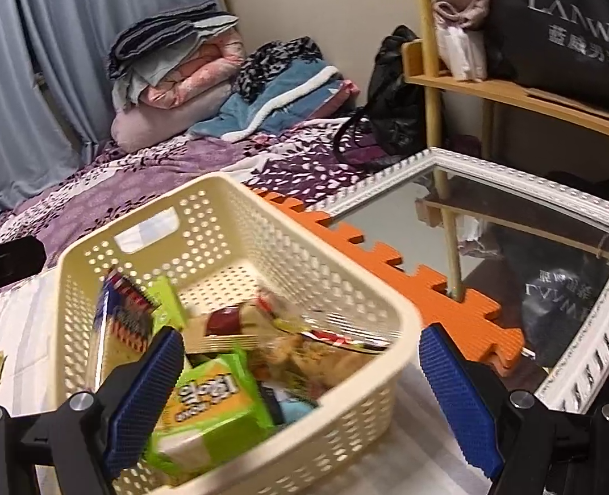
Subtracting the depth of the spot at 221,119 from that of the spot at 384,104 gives -58 cm.
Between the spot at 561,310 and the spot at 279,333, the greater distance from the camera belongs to the spot at 561,310.
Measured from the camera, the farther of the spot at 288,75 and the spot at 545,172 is the spot at 288,75.
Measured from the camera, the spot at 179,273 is 36 cm away.
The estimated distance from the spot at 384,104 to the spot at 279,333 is 69 cm.
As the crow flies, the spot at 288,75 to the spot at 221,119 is 34 cm.
